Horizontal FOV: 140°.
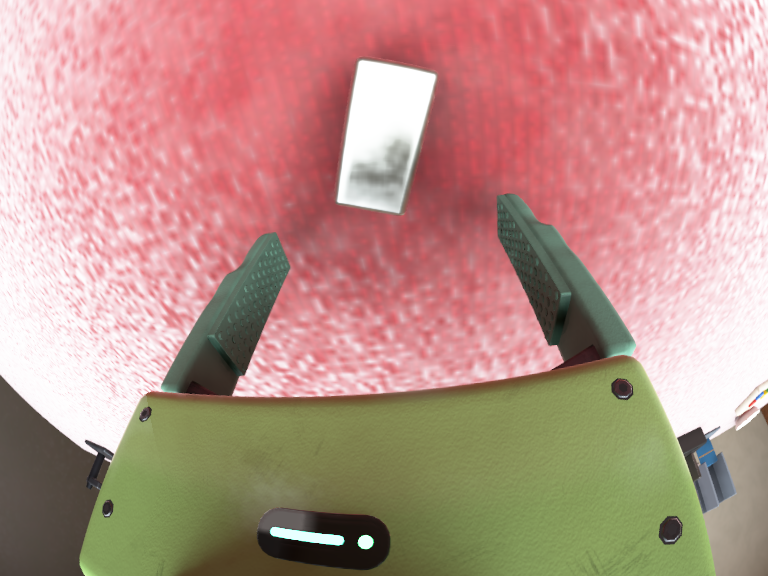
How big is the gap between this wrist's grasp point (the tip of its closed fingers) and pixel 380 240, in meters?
0.026

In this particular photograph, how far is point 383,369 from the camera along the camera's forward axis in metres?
0.243

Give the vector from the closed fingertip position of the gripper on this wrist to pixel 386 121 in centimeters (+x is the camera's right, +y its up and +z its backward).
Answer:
(0.0, 3.2, 4.4)

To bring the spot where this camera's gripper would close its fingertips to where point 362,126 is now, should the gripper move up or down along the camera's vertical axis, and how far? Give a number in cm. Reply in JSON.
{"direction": "up", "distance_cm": 3.1}

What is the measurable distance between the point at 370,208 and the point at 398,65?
56mm

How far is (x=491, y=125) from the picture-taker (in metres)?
0.127

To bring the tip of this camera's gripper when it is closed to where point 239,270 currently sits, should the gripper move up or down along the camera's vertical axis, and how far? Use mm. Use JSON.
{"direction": "down", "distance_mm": 19}

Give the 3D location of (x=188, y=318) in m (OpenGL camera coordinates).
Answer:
(-0.157, -0.025, -0.218)

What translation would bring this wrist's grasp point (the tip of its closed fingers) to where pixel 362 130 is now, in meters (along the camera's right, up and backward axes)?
(-0.008, 0.030, 0.042)

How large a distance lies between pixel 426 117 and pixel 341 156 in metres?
0.034

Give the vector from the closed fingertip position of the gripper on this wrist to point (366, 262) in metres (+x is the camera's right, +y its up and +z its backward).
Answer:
(-0.011, -0.011, -0.035)

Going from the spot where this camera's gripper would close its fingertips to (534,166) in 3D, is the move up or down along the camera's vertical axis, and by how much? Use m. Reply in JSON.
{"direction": "up", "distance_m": 0.035}

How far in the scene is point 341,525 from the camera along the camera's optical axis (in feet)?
0.107

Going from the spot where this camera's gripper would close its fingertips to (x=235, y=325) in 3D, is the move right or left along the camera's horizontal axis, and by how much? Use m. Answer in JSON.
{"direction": "left", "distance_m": 0.054}

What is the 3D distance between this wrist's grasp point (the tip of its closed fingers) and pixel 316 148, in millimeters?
53

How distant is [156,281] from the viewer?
0.194m

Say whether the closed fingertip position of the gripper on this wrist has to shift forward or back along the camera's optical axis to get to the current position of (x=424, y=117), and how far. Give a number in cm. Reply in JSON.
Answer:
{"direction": "back", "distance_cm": 4.6}

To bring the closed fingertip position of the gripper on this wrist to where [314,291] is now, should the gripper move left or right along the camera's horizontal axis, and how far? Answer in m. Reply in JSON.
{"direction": "left", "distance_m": 0.045}

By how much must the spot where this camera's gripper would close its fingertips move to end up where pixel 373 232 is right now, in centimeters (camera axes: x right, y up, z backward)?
(-0.7, 0.4, -2.3)

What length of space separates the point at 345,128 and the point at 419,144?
0.027 metres
